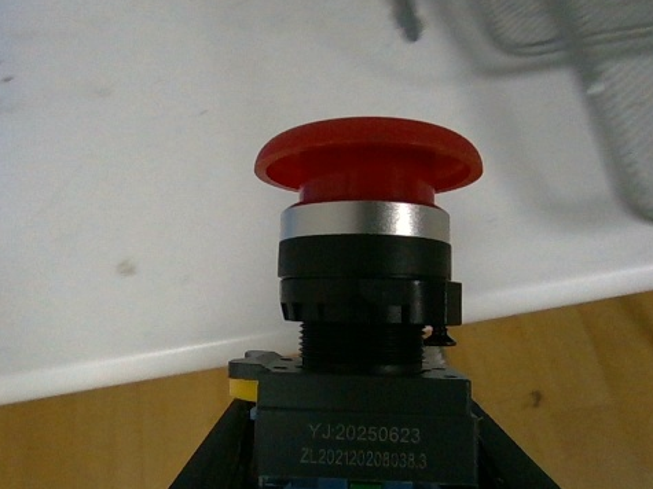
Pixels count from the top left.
Query: How far from the camera would you say pixel x=70, y=235 is? Roughly is fine.
Result: 28 cm.
Query: How far from the camera would you say pixel x=263, y=316 is? Roughly is fine.
Result: 26 cm.
Query: How far from the camera would you say pixel x=227, y=473 is? Roughly is fine.
Result: 7 cm.
